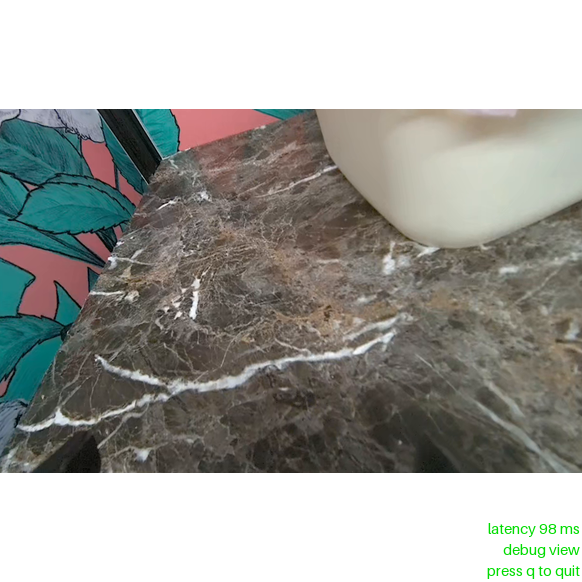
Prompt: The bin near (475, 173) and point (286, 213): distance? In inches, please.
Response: 6.1 inches.

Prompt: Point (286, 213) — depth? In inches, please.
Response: 11.3 inches.

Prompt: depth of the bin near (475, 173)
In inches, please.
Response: 6.4 inches.

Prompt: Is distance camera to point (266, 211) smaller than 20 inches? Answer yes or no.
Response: Yes.

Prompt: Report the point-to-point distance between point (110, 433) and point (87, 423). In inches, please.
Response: 0.9 inches.

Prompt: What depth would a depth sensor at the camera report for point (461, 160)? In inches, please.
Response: 6.2 inches.

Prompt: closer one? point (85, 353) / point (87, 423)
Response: Point (87, 423).

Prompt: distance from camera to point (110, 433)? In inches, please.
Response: 8.3 inches.

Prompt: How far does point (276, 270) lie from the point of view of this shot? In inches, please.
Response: 9.9 inches.

